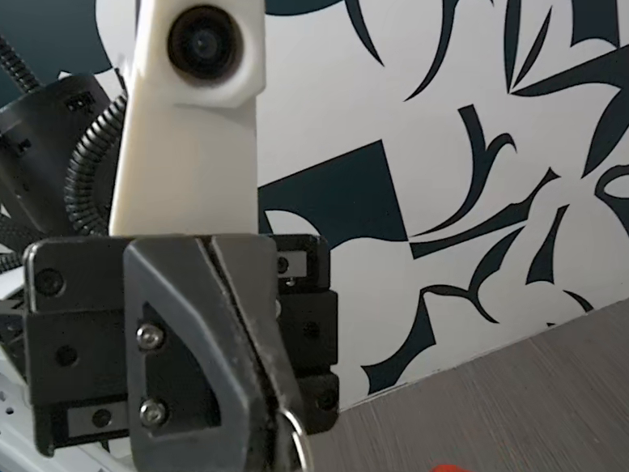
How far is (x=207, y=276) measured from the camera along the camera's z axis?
15.1 centimetres

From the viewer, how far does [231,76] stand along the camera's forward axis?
0.547 ft

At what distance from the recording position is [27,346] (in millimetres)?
164

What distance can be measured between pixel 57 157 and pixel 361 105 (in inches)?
18.53

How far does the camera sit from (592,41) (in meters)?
0.659

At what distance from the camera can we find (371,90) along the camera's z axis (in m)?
0.652

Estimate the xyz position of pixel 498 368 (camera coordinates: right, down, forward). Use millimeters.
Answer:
(236, 162, 678)

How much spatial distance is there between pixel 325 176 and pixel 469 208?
199 millimetres

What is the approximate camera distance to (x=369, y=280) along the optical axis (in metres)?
0.738

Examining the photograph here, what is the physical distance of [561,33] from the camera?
65.2 centimetres

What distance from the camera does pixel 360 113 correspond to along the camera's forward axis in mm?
662

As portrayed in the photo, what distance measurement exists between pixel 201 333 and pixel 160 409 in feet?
0.133

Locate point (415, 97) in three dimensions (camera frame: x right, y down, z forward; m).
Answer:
(0.123, -0.154, 0.661)

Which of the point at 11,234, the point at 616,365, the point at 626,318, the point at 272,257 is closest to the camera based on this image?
the point at 272,257

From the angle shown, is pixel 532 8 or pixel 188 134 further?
pixel 532 8

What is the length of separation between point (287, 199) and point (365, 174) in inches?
4.01

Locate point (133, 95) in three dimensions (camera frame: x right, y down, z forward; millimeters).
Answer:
(-52, -37, 163)

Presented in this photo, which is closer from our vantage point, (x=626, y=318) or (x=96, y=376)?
(x=96, y=376)

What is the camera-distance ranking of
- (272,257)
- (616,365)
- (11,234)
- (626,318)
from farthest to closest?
(626,318) → (616,365) → (11,234) → (272,257)

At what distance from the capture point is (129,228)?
187mm

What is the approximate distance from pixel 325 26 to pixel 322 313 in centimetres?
48.9

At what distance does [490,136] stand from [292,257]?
551 mm
